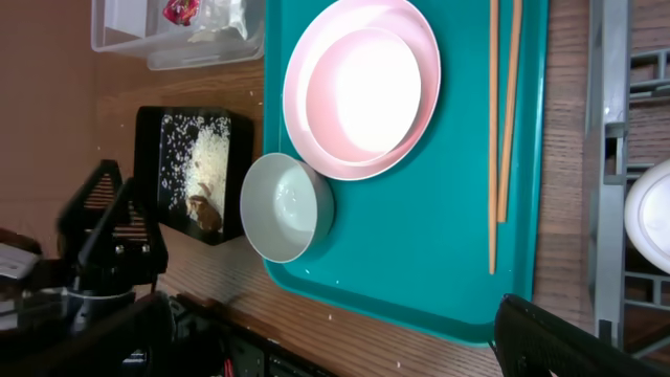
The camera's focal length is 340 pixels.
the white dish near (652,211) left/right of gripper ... right
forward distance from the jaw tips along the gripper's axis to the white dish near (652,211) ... 60 mm
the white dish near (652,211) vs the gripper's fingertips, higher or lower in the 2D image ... higher
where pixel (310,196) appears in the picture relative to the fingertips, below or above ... above
